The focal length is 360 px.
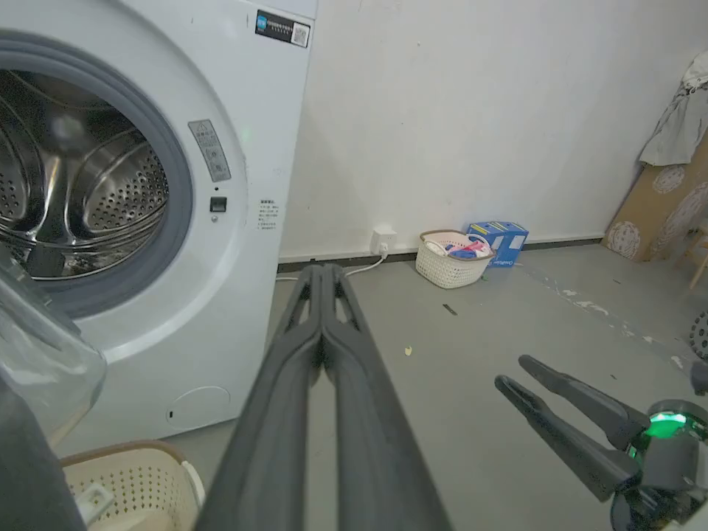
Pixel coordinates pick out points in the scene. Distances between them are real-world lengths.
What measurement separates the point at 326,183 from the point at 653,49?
5.818 feet

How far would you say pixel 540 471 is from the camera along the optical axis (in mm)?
821

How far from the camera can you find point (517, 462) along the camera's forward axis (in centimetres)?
82.7

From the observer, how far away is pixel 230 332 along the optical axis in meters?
0.589

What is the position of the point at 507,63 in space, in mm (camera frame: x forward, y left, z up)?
(1295, -551, 726)

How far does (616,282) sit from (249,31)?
2.129 metres

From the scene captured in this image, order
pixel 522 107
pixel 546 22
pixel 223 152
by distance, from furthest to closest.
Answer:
pixel 522 107, pixel 546 22, pixel 223 152

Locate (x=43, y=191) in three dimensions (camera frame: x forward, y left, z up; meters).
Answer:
(0.624, 0.580, 0.138)

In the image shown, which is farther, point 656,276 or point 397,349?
point 656,276

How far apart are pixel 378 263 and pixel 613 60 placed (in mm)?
1385

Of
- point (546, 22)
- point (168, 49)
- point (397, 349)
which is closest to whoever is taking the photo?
point (168, 49)

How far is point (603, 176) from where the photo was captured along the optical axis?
6.811 ft

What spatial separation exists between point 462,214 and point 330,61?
892mm

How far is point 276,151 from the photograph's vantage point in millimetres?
472

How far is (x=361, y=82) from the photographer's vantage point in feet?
3.479

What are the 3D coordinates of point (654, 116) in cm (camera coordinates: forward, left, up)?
(201.9, -167.5, 82.9)

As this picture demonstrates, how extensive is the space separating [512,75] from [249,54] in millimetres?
1261

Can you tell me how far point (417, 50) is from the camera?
43.17 inches

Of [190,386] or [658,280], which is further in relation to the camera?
[658,280]

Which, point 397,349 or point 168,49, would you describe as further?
point 397,349

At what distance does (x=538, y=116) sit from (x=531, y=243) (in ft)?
2.392

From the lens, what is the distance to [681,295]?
1.909 metres

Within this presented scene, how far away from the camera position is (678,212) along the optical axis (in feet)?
6.734
